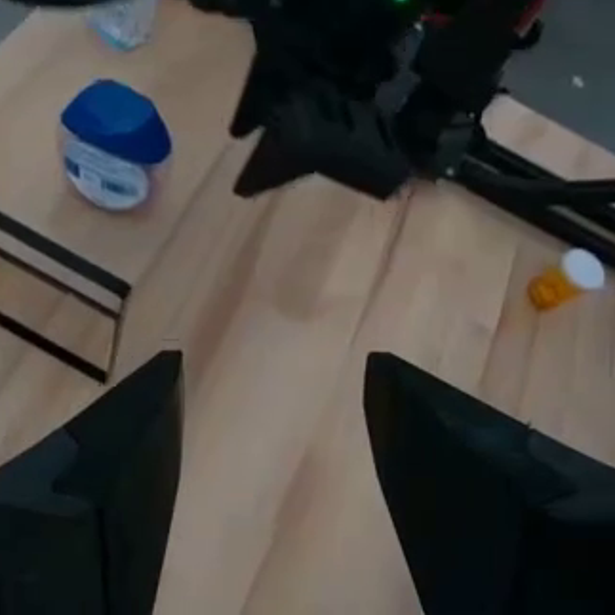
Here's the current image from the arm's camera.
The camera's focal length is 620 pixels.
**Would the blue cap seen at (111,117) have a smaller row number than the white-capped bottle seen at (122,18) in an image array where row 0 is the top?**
No.

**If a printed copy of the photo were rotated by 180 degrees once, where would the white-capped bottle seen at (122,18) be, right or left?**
Right.

